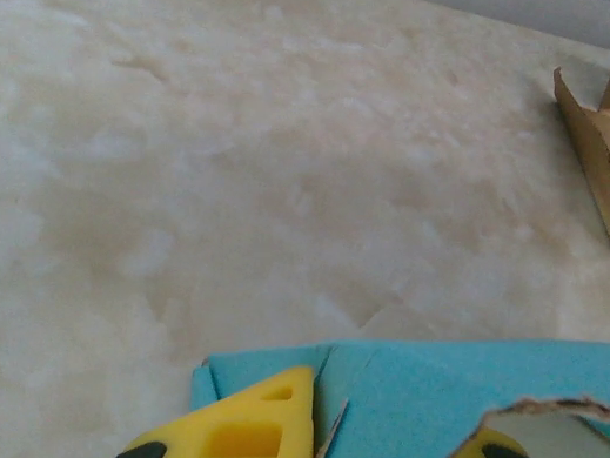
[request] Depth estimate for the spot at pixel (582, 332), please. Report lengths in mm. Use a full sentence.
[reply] The camera sees the spot at pixel (582, 332) at a depth of 287 millimetres.
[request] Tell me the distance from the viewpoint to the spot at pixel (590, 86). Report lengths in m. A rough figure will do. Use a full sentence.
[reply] The camera sees the spot at pixel (590, 86) at a depth of 0.44 metres.
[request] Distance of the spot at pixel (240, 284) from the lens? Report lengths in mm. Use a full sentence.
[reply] In this image, the depth of the spot at pixel (240, 284) is roughly 214 millimetres.
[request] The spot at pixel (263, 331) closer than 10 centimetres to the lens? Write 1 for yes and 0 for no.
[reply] 0
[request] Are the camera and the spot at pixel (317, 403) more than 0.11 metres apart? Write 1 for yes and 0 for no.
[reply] 0
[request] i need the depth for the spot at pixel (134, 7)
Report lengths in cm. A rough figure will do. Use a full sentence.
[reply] The spot at pixel (134, 7) has a depth from the camera of 26 centimetres.
